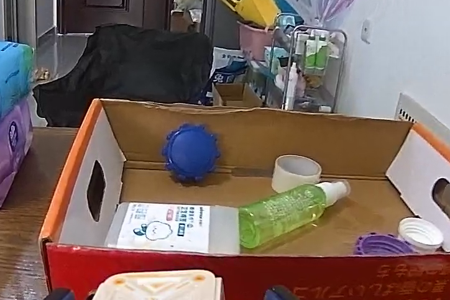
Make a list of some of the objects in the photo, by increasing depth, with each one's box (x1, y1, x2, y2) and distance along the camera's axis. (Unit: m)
1. purple plastic ring: [354, 233, 416, 256], 0.335 m
2. green bottle: [239, 181, 350, 249], 0.339 m
3. white plastic lid: [398, 217, 444, 253], 0.351 m
4. white plastic lid: [318, 180, 351, 207], 0.393 m
5. white tape roll: [272, 155, 322, 193], 0.442 m

